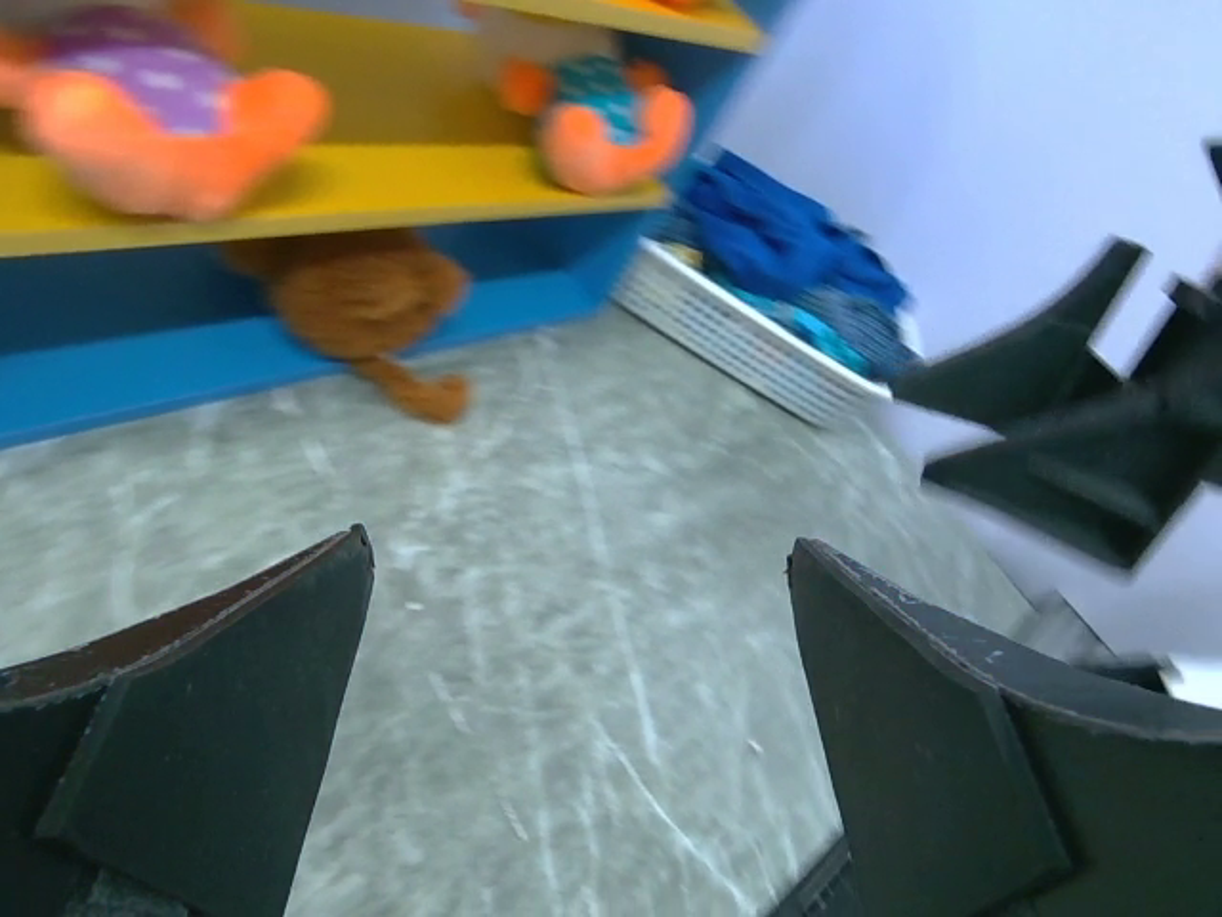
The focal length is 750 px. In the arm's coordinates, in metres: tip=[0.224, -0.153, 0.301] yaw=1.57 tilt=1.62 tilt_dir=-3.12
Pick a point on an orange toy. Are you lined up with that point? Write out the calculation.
Orange toy: at (125, 90)
Where the gripper would land if it went straight down: (312, 878)
Gap right in the image: about -0.167 m
Gap up in the image: about 0.210 m
Image right, in the arm's axes = (cos(yaw), sin(yaw)) = (cos(1.57), sin(1.57)) = (0.001, 1.000)
Image up, in the arm's axes = (-sin(yaw), cos(yaw)) = (-1.000, 0.001)
Move = gap right * image right + gap up * image up = -0.167 * (0.001, 1.000) + 0.210 * (-1.000, 0.001) = (-0.210, -0.167) m
New position = tip + move = (0.224, -0.153) + (-0.210, -0.167) = (0.014, -0.320) m
Length of the move = sqrt((-0.210)^2 + (-0.167)^2) = 0.268 m
Lined up (within 0.02 m)? 0.268 >= 0.02, so no
